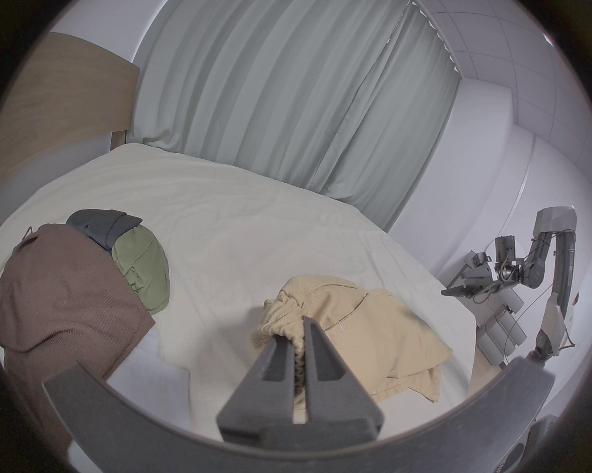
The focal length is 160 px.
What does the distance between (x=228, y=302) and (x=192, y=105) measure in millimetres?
1123

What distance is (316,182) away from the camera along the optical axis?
1.304m

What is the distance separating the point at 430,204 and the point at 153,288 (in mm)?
2334

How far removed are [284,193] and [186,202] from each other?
1.896ft

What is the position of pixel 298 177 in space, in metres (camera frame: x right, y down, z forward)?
(0.019, -0.487, 1.271)

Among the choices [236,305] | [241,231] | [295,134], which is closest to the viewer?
[236,305]

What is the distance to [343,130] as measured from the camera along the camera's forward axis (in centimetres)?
106.8

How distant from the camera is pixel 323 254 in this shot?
1.564 feet

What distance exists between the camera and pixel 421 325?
0.920ft

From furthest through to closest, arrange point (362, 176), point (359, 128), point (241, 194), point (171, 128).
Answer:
point (362, 176)
point (359, 128)
point (171, 128)
point (241, 194)

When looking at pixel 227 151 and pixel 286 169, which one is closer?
pixel 227 151

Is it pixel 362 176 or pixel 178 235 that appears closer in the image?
pixel 178 235

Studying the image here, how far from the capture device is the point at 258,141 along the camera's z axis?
96.6 centimetres

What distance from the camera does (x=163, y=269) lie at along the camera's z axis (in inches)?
7.74

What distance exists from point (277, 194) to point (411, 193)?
1810mm

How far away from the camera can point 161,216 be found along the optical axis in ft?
0.998

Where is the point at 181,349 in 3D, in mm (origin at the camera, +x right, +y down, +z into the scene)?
(-138, 136, 142)

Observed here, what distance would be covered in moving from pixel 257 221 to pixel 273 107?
879mm

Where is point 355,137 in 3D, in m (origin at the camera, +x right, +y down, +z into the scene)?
(0.508, -0.842, 1.174)

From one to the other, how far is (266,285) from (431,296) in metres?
0.723

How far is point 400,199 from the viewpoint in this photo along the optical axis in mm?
1741

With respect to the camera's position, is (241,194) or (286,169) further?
(286,169)

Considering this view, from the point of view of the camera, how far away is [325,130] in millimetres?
1089
